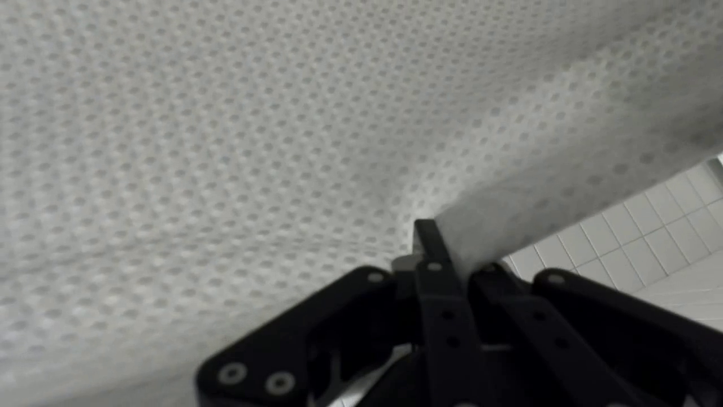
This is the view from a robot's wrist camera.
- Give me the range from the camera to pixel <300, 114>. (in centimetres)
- 22.5cm from the camera.
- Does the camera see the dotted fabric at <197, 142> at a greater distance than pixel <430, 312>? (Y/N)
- Y
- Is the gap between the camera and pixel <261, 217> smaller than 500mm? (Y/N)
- Y
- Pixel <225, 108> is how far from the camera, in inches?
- Roughly 8.8in from the viewpoint.
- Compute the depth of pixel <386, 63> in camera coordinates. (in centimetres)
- It's roughly 23.5cm from the lens.
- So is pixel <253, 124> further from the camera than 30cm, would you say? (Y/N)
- N
